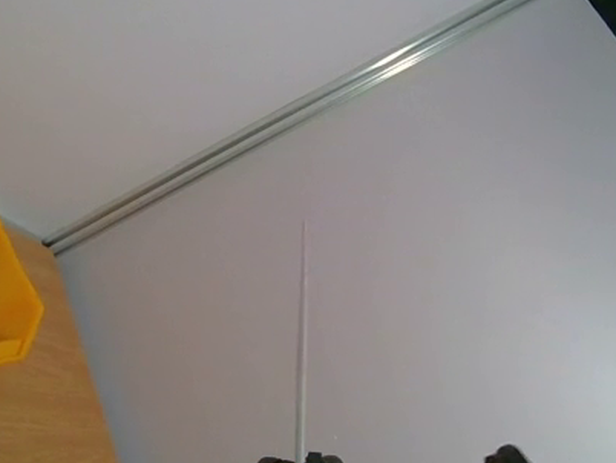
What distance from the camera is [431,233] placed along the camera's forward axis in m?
0.879

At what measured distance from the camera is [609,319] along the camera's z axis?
2.593 ft

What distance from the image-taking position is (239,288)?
35.64 inches

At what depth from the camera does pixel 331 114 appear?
980mm

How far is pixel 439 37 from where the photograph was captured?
0.973 metres

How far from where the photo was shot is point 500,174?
2.926 ft

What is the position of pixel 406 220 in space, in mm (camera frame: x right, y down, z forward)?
(145, -16, 893)

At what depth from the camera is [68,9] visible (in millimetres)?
657

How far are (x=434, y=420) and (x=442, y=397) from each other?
3.2 centimetres

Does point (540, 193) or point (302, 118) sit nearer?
point (540, 193)

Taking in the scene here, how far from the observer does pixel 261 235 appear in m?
0.929

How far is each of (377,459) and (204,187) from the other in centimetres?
49.7

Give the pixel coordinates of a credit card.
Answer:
[301,357]

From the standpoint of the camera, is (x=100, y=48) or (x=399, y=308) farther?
(x=399, y=308)

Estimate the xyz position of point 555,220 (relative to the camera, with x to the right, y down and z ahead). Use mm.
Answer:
(347, -15, 852)

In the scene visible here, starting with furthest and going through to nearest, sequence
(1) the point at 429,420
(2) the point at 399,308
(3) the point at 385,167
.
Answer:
(3) the point at 385,167
(2) the point at 399,308
(1) the point at 429,420

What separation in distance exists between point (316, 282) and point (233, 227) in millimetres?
163

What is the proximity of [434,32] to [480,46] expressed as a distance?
0.075 meters
